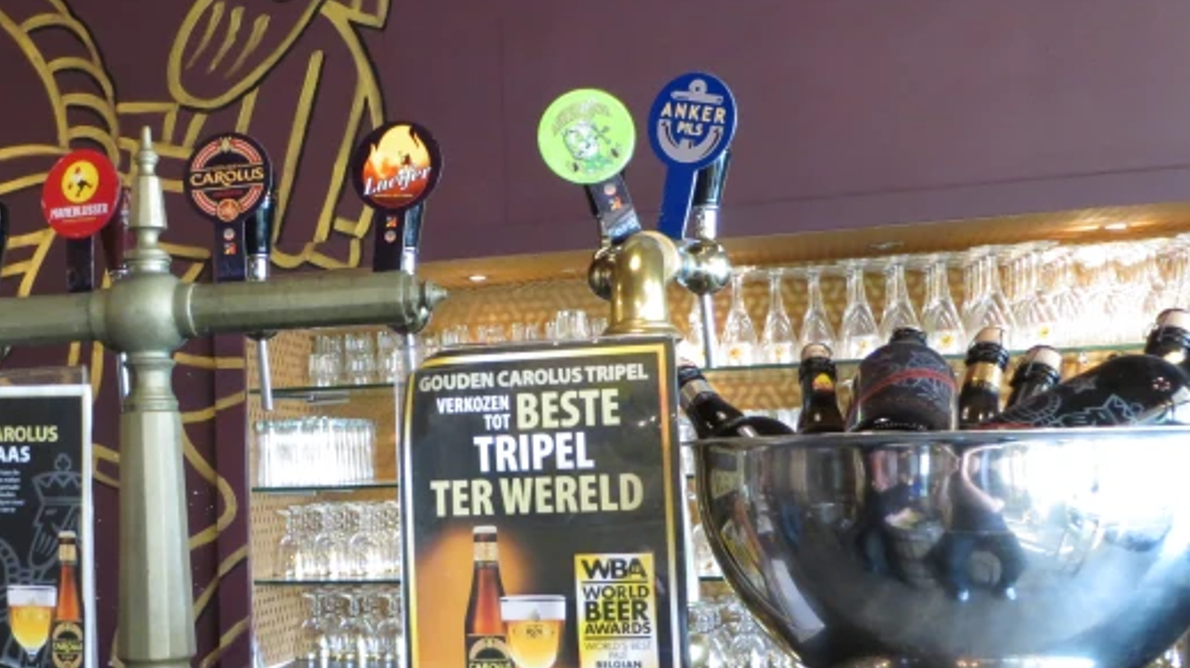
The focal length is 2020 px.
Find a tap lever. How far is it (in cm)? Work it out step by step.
Pixel: (689, 140)
Edge pixels: (669, 239), (703, 74)
Size in pixels = √((703 - 669)² + (239 - 74)²) = 168 px
Physical size ≈ 13.1 cm
Depth = focal length × physical size / size in pixels = 2020 × 13.1 / 168 = 157.5 cm
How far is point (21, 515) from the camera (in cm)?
142.7
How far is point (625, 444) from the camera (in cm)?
133.8
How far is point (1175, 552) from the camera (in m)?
1.195
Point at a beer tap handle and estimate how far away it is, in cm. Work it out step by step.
Pixel: (397, 197)
Edge pixels: (394, 122), (406, 371)
Size in pixels = √((406 - 394)² + (371 - 122)²) = 249 px
Physical size ≈ 19.7 cm
Depth = focal length × physical size / size in pixels = 2020 × 19.7 / 249 = 159.8 cm
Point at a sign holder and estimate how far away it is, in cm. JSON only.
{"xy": [548, 575], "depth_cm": 133.5}
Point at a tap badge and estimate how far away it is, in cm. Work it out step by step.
Pixel: (586, 136)
Edge pixels: (538, 140), (637, 133)
Size in pixels = √((637 - 538)² + (140 - 133)²) = 99 px
Physical size ≈ 7.5 cm
Depth = focal length × physical size / size in pixels = 2020 × 7.5 / 99 = 153.0 cm
